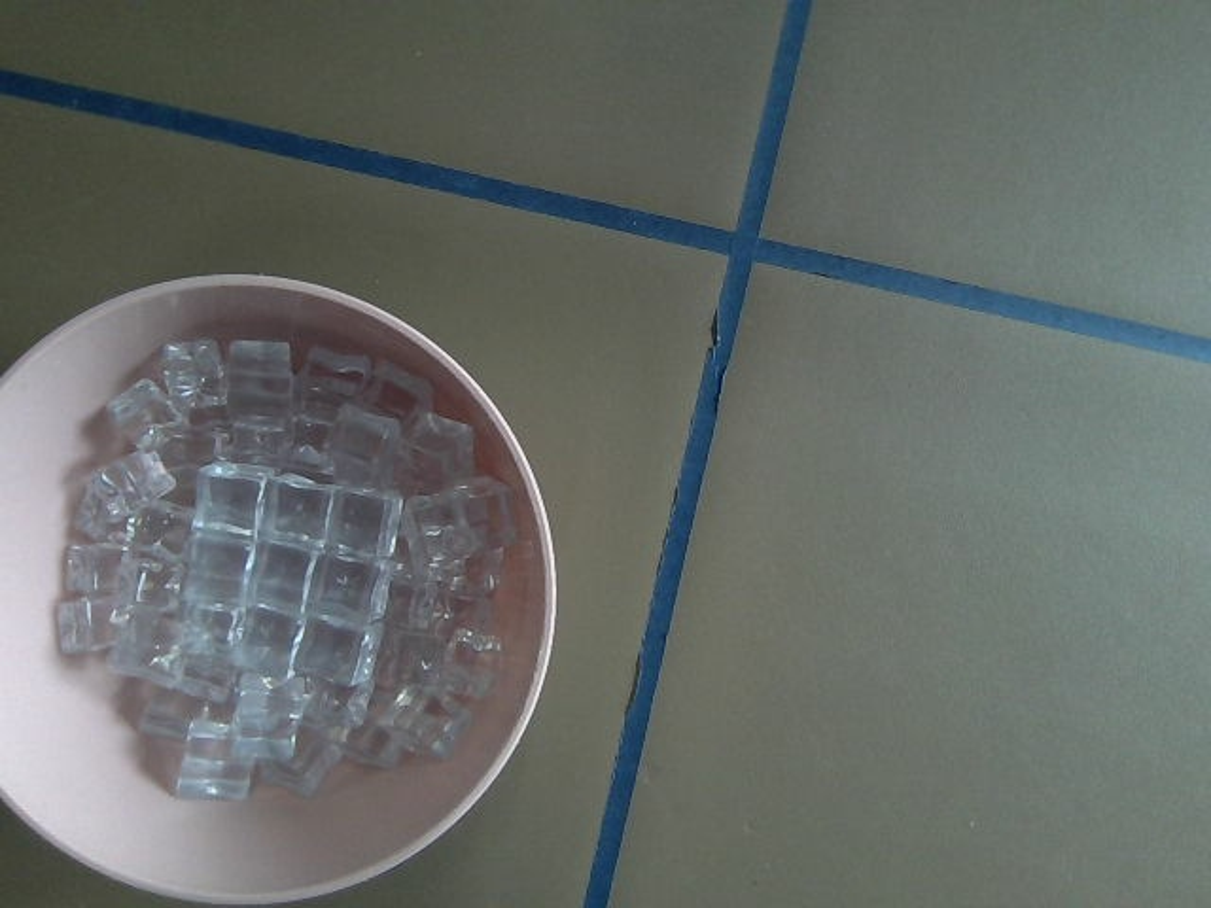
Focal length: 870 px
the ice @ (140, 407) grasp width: 2.2 centimeters
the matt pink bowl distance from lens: 30.5 centimeters
